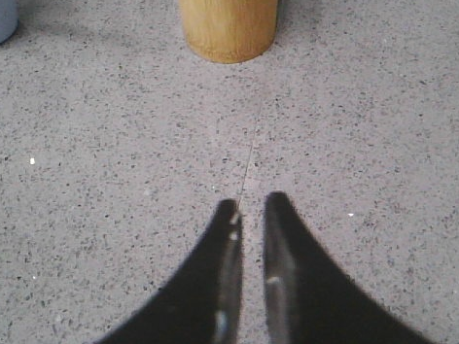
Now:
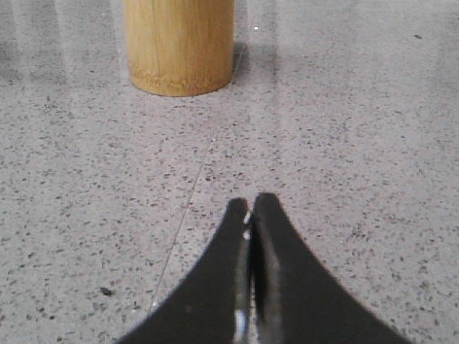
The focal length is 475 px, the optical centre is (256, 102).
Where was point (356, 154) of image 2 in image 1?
[377, 136]
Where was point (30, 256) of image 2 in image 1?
[137, 237]
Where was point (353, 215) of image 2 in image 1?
[367, 204]
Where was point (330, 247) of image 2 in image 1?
[346, 235]
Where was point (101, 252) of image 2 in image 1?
[184, 235]
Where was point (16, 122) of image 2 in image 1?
[100, 97]
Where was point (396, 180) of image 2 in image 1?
[406, 166]
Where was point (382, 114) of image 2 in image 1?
[407, 84]
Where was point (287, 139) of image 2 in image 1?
[320, 118]
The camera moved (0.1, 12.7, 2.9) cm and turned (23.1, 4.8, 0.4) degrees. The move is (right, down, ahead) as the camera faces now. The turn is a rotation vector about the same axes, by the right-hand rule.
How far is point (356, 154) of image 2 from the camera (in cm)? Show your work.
In image 1: (377, 136)
Lens distortion: small
Corrected for the turn = (377, 136) rotated by (-23.1, -4.8, -0.4) degrees = (348, 343)
Disparity in y = 343 - 154 = 189 px
Pixels from centre = 343 - 102 = 241 px
Depth = (focal length * move down - pixels from centre * move ahead) / disparity = (475 * 12.7 - 241 * 2.9) / 189 = (6032.5 - 698.9) / 189 = 5333.6 / 189 = 28.2 cm
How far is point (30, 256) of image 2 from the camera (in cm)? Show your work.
In image 1: (137, 237)
Lens distortion: small
Corrected for the turn = (137, 237) rotated by (-23.1, -4.8, -0.4) degrees = (60, 496)
Disparity in y = 496 - 256 = 240 px
Pixels from centre = 496 - 102 = 394 px
Depth = (focal length * move down - pixels from centre * move ahead) / disparity = (475 * 12.7 - 394 * 2.9) / 240 = (6032.5 - 1142.6) / 240 = 4889.9 / 240 = 20.4 cm
